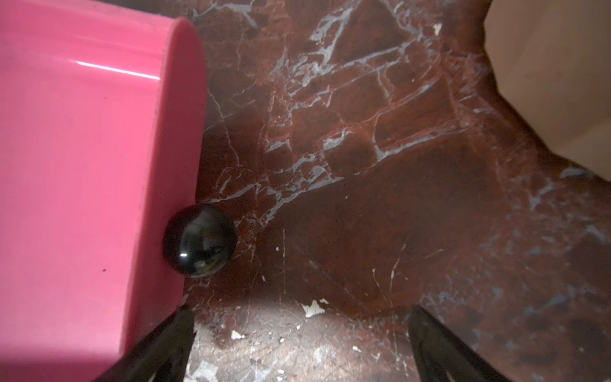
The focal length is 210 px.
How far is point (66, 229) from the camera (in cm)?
10.6
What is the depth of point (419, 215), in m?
0.117
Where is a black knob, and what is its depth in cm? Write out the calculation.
Pixel: (200, 237)
Edges: (172, 217), (225, 263)
Size in pixels = √((225 - 172)² + (263 - 217)²) = 70 px
Actual size ≈ 2.8 cm
Depth = focal length · actual size / size in pixels = 210 · 2.8 / 70 = 8.4 cm
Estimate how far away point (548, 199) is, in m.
0.107
